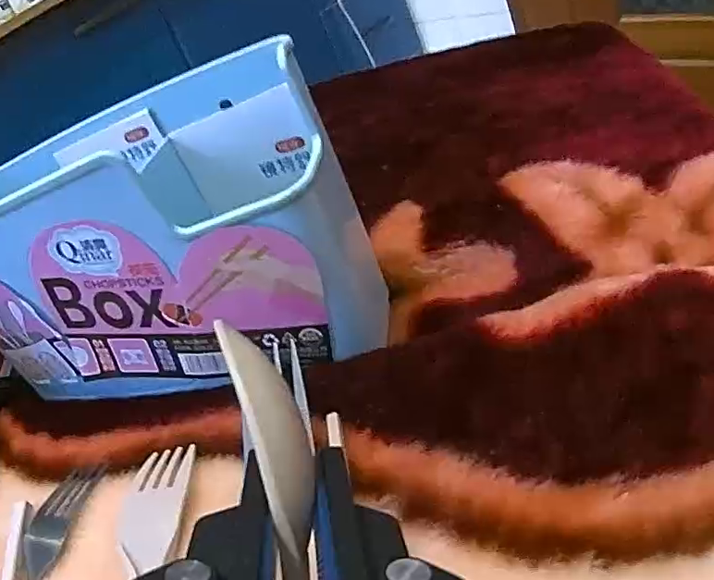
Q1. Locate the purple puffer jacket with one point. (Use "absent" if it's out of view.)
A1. absent

Q2. what depth is the surface at (509, 559) at
A2. 13.0 cm

Q3. The pale spoon at (274, 429) is how far from the surface at (451, 135)? (Use "absent" if it's out of view.)
A3. 25.0 cm

